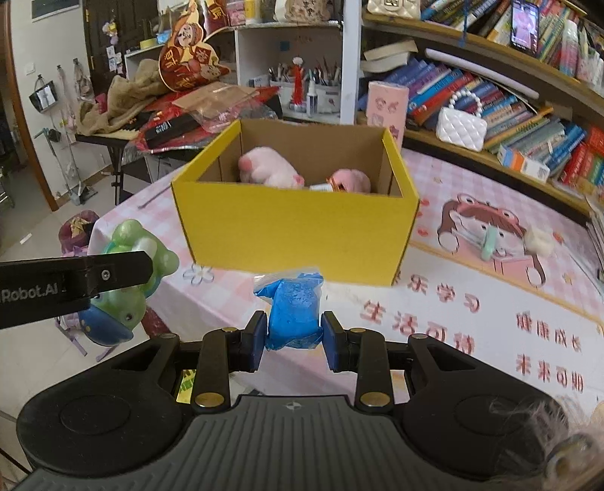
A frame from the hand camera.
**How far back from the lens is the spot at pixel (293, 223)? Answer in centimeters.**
The spot at pixel (293, 223) sits about 27 centimeters away.

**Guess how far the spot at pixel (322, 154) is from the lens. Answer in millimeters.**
Its depth is about 430 millimeters.

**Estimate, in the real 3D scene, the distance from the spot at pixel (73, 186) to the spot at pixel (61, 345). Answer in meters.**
Close to 1.61 meters.

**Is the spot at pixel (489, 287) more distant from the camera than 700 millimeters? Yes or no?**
no

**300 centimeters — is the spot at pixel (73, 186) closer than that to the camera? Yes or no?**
yes

